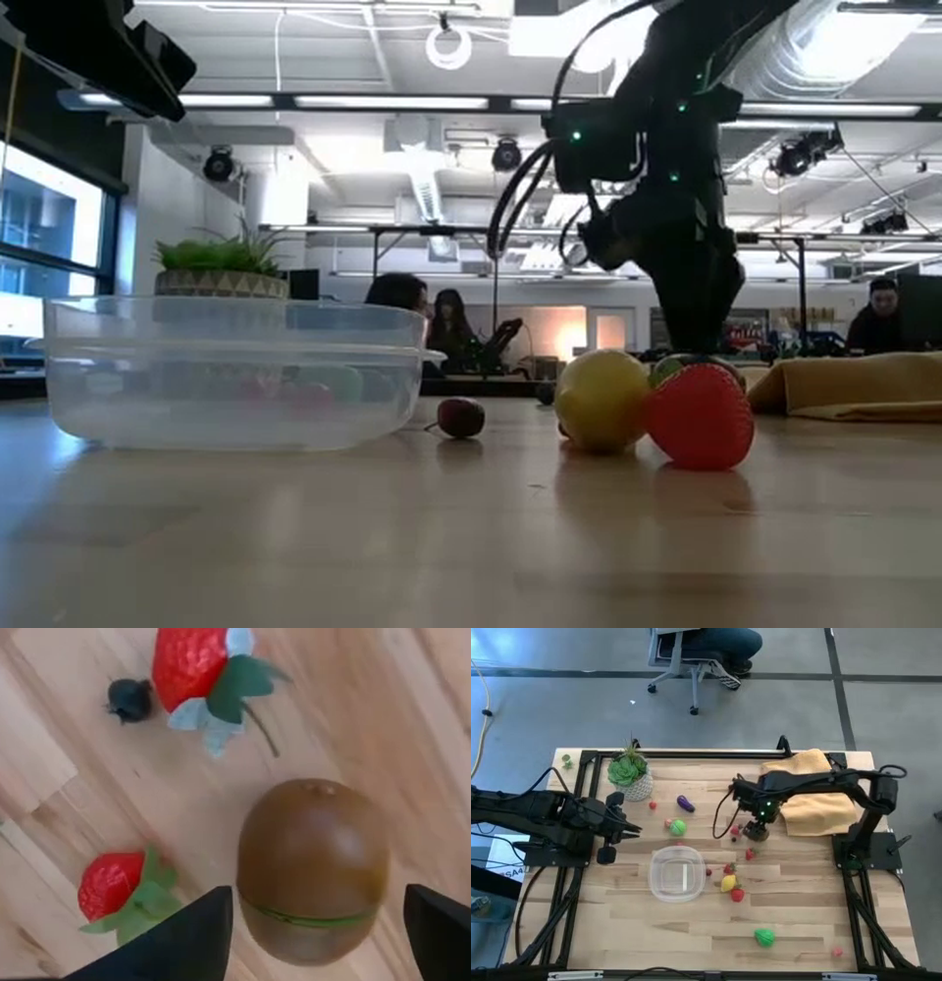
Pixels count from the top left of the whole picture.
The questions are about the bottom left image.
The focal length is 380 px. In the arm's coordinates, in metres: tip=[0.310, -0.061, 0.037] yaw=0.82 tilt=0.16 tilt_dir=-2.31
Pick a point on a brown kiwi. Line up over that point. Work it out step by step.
Brown kiwi: pixel (313, 869)
Spot straight below the gripper: (322, 900)
Gap right in the picture ≈ -0.003 m
Gap up in the picture ≈ 0.009 m
Picture right, in the arm's axes = (cos(yaw), sin(yaw)) = (cos(0.82), sin(0.82)) = (0.682, 0.731)
Picture up, in the arm's axes = (-sin(yaw), cos(yaw)) = (-0.731, 0.682)
Move = gap right * picture right + gap up * picture up = -0.003 * (0.682, 0.731) + 0.009 * (-0.731, 0.682) = (-0.009, 0.004) m
Target = tip + move = (0.310, -0.061) + (-0.009, 0.004) = (0.301, -0.057) m
Length of the move = sqrt((-0.009)^2 + 0.004^2) = 0.010 m
Lined up before moving (within 0.02 m)? 0.010 < 0.02, so yes
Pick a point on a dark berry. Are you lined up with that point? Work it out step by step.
Dark berry: pixel (128, 699)
Spot straight below the gripper: (322, 900)
Gap right in the picture ≈ -0.071 m
Gap up in the picture ≈ 0.056 m
Picture right, in the arm's axes = (cos(yaw), sin(yaw)) = (cos(0.82), sin(0.82)) = (0.682, 0.731)
Picture up, in the arm's axes = (-sin(yaw), cos(yaw)) = (-0.731, 0.682)
Move = gap right * picture right + gap up * picture up = -0.071 * (0.682, 0.731) + 0.056 * (-0.731, 0.682) = (-0.089, -0.014) m
Target = tip + move = (0.310, -0.061) + (-0.089, -0.014) = (0.221, -0.075) m
Length of the move = sqrt((-0.089)^2 + (-0.014)^2) = 0.090 m
Lined up (within 0.02 m)? 0.090 >= 0.02, so no
